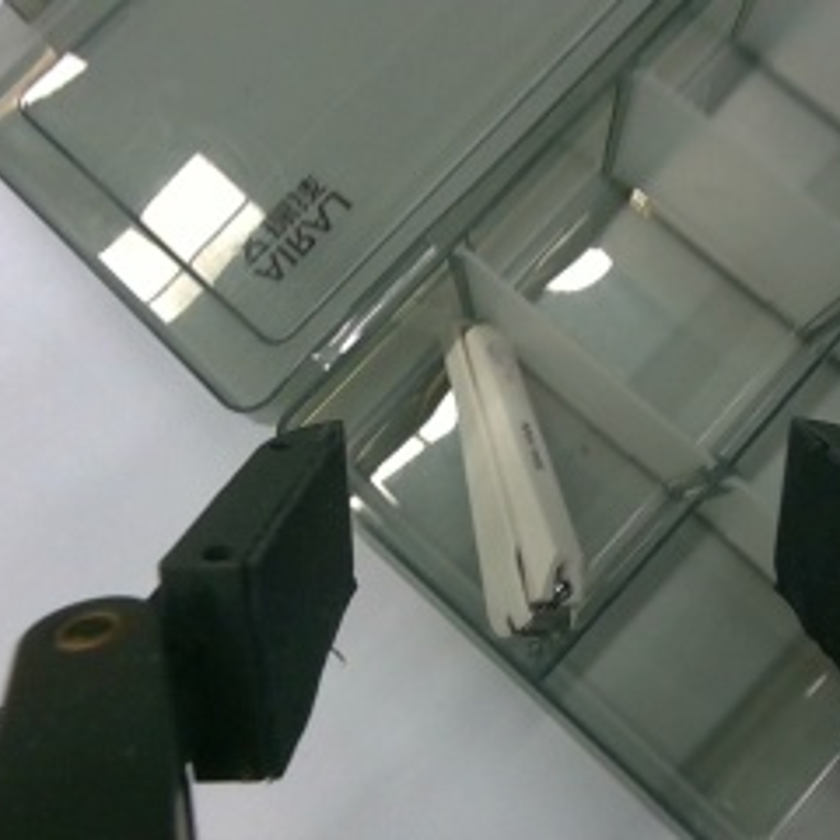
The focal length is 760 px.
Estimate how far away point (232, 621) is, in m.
0.068
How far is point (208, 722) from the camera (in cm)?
7.0
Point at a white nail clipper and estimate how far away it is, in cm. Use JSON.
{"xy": [530, 554], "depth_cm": 13.8}
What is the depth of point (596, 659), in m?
0.167
